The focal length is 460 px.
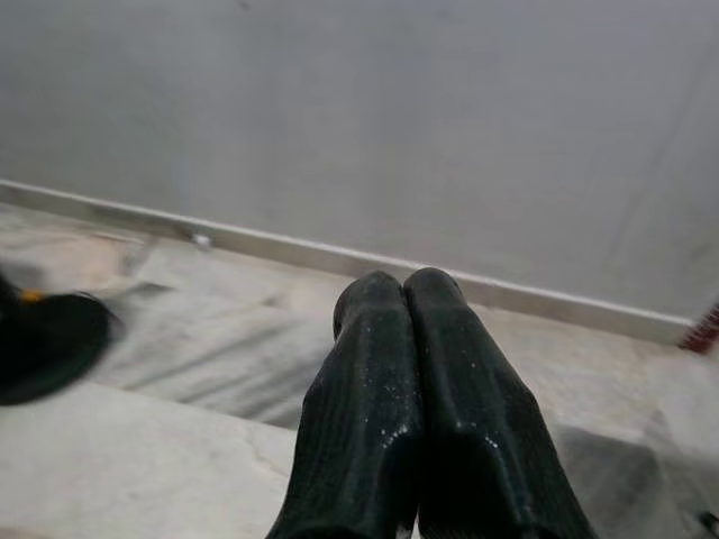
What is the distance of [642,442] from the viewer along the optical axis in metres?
0.921

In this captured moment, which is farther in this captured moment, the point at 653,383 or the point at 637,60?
the point at 653,383

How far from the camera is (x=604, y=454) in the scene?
90.0 cm

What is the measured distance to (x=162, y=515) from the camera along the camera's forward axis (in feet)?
2.665

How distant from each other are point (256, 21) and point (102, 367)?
0.790 metres

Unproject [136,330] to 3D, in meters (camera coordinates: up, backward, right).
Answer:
(-0.165, -1.064, -0.511)

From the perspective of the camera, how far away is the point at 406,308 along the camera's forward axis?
81 mm

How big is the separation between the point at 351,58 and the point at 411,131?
0.189 meters

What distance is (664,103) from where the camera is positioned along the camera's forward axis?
2.741ft

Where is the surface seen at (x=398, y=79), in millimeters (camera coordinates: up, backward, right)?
(360, -902, 86)

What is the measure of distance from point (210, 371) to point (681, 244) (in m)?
1.053

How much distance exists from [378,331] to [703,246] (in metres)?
1.160

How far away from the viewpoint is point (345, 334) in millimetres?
70

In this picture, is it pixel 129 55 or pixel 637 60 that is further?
pixel 129 55

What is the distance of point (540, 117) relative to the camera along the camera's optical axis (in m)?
0.885

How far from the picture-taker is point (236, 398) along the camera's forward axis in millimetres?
946

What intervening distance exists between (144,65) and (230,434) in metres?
0.805

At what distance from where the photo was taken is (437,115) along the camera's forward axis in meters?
0.923

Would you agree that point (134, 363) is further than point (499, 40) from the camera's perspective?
Yes

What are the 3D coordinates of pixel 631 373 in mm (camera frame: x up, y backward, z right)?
(-262, -1044, 643)

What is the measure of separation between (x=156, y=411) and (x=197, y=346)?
0.546 feet
